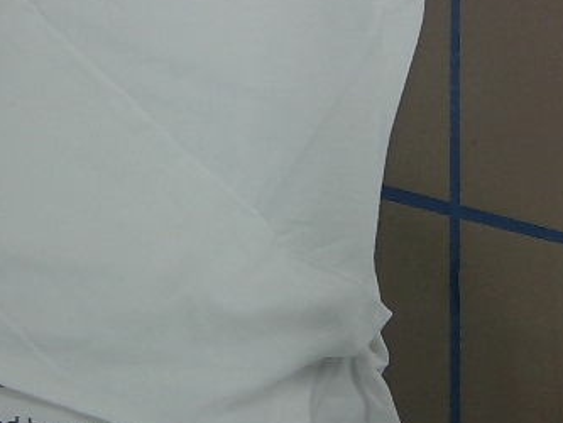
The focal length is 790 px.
**How far is pixel 181,27 from pixel 149,119?
a. 91 mm
b. 132 mm
c. 63 mm
d. 43 mm**
c

**Less than 280 mm from the camera: is that where pixel 181,27 is?
a. No
b. Yes**
a

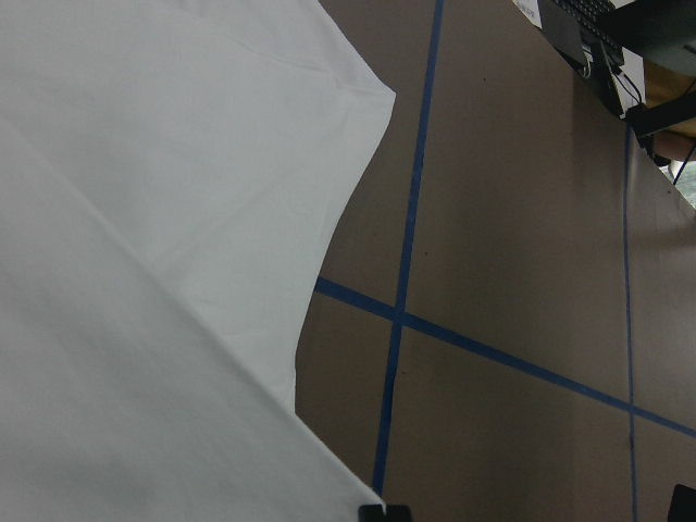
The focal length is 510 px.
**How far is pixel 479,27 from pixel 507,300?
a. 460 mm
b. 101 mm
c. 168 mm
d. 278 mm**
d

**Less than 500 mm from the camera: is that where pixel 21,284 is?
a. No
b. Yes**
b

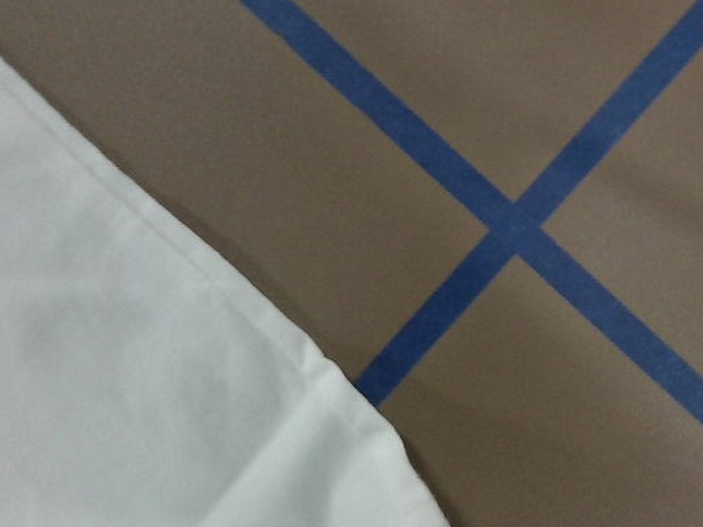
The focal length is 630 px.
**How far is pixel 354,197 from pixel 480,3?
a. 66 mm
b. 190 mm
c. 112 mm
d. 323 mm**
a

**Less than 320 mm from the camera: is that where pixel 603,143 is?
a. Yes
b. No**
a

